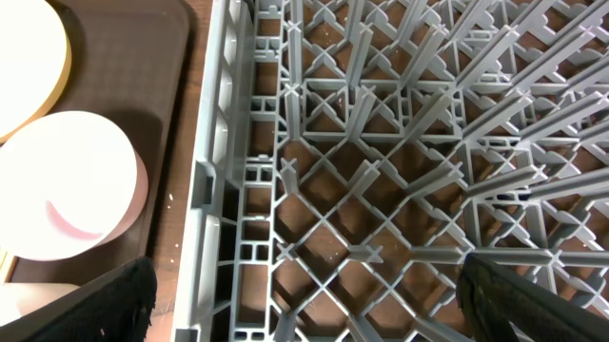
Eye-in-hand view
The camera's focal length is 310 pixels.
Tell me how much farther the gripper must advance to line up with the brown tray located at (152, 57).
around 0.267 metres
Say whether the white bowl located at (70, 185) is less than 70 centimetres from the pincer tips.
yes
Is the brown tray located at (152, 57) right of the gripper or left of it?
left
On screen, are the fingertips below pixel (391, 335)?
no
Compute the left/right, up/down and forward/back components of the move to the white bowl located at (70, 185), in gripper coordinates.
left: 0.213 metres / down: 0.059 metres / forward: 0.176 metres
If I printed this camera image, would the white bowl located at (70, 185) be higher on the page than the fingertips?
yes
